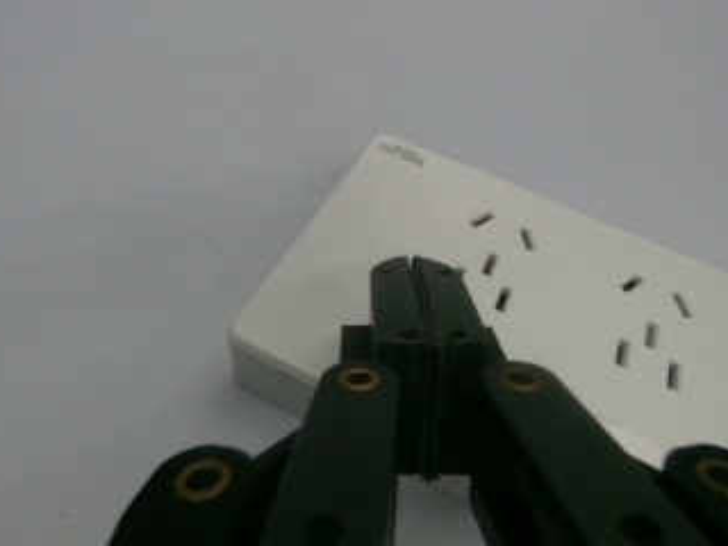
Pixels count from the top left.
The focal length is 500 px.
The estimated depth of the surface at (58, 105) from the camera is 7.3 in.
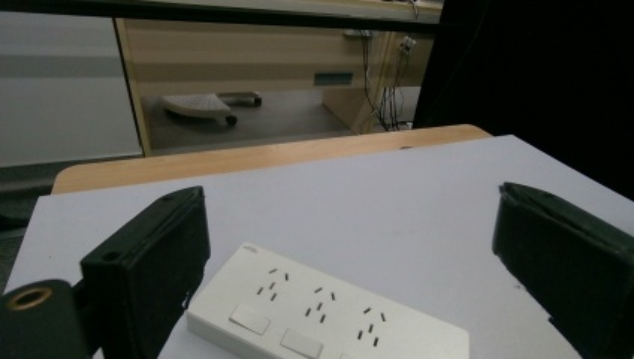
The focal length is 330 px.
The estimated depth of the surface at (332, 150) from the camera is 22.3 in.
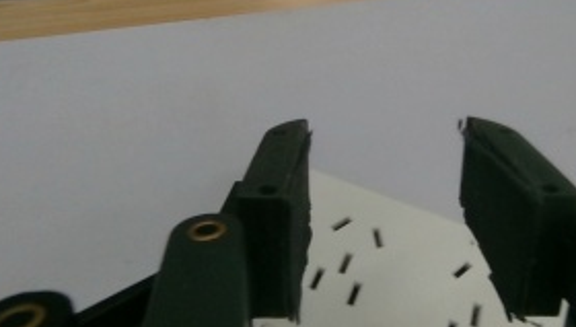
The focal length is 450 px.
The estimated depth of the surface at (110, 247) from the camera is 7.2 in.
